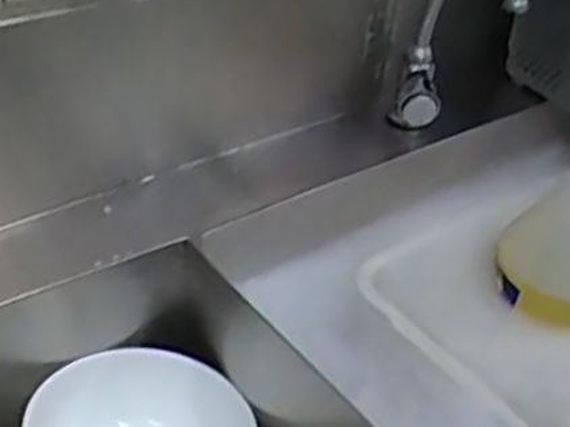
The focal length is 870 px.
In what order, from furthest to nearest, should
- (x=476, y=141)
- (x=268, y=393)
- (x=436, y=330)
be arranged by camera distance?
(x=476, y=141) > (x=436, y=330) > (x=268, y=393)

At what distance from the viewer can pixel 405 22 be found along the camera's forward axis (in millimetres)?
858

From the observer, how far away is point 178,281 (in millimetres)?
784

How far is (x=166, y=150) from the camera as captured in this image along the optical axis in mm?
818

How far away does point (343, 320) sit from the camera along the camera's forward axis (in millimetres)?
820

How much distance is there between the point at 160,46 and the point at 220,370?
0.962 ft

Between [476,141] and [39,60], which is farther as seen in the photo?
[476,141]

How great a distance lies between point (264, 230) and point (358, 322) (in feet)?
0.436

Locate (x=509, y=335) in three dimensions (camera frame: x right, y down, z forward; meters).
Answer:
(0.212, 0.115, 0.802)

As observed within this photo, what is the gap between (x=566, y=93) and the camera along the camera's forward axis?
948 millimetres

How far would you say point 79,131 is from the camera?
2.458 feet

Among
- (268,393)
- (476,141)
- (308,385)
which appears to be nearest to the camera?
(308,385)

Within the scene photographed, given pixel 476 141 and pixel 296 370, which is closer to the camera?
pixel 296 370

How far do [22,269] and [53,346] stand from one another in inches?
2.74

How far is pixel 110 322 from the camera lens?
0.787 m

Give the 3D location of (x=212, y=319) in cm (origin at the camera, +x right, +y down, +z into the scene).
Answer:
(-6.3, 9.3, 75.8)

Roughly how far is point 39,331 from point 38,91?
0.645ft

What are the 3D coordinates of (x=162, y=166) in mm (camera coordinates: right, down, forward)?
(-113, -43, 816)

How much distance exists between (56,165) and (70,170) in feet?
0.046

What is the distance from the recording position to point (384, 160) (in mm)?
928

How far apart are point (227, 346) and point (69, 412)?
14.5 centimetres

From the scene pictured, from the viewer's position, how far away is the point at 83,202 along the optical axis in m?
0.762
